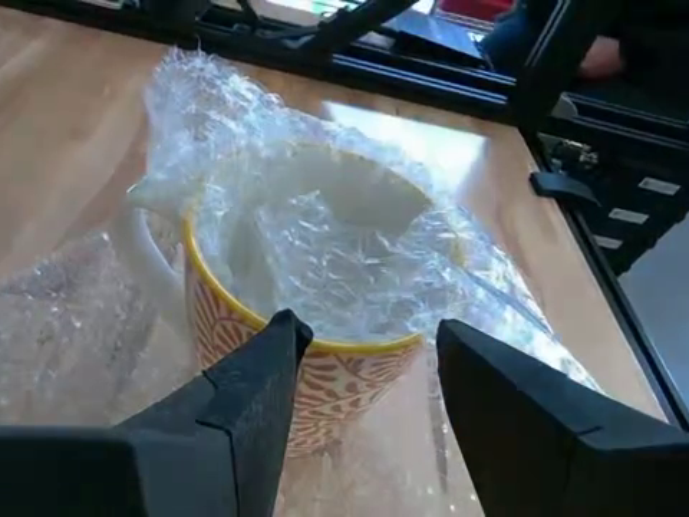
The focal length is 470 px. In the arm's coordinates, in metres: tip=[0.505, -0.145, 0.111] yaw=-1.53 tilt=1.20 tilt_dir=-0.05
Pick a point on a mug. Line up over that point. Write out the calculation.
Mug: at (349, 371)
Where the gripper would land: (277, 515)
Gap right in the picture ≈ 0.005 m
Gap up in the picture ≈ 0.012 m
Picture right, in the arm's axes = (cos(yaw), sin(yaw)) = (cos(-1.53), sin(-1.53)) = (0.041, -0.999)
Picture up, in the arm's axes = (-sin(yaw), cos(yaw)) = (0.999, 0.041)
Move = gap right · picture right + gap up · picture up = 0.005 · (0.041, -0.999) + 0.012 · (0.999, 0.041) = (0.012, -0.005) m
Target = tip + move = (0.505, -0.145) + (0.012, -0.005) = (0.517, -0.150) m
Distance to move = √(0.012² + (-0.005)²) = 0.013 m
Lined up before the move (within 0.02 m)? 0.013 < 0.02, so yes
